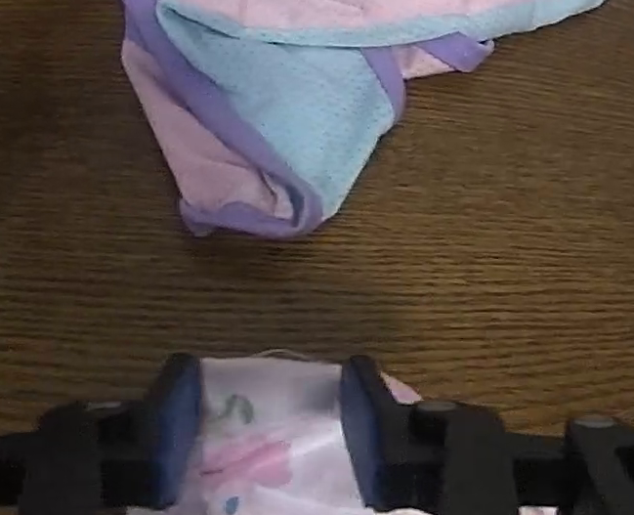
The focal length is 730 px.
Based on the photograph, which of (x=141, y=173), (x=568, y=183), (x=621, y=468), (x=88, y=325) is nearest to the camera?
(x=621, y=468)

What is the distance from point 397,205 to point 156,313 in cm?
7.9

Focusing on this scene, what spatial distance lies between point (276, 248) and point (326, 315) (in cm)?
2.4

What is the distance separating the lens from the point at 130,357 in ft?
0.621

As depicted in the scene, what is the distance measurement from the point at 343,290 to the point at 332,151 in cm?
4.1

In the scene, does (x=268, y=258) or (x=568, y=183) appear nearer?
(x=268, y=258)

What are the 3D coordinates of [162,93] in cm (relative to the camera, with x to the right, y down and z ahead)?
(-4.7, -5.0, 21.6)

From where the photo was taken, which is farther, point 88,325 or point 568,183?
point 568,183

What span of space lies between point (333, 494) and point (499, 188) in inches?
4.58

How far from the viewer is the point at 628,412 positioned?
20.5 centimetres

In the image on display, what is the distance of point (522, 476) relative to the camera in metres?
0.094

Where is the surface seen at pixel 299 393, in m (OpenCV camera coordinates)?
(-0.004, 0.031, 0.164)

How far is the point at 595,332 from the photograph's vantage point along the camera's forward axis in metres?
0.214

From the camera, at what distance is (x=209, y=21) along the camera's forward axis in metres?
0.216

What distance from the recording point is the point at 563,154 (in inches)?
9.43

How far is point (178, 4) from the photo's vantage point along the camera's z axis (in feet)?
0.693

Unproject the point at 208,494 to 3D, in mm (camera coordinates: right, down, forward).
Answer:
(-24, 54, 158)

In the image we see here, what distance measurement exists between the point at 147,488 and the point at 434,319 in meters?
0.130

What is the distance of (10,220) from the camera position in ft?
0.652

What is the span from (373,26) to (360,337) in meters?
0.102

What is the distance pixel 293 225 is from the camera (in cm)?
19.4

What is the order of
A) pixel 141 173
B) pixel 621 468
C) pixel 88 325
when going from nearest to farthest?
pixel 621 468 → pixel 88 325 → pixel 141 173

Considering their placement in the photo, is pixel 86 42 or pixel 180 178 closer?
pixel 180 178
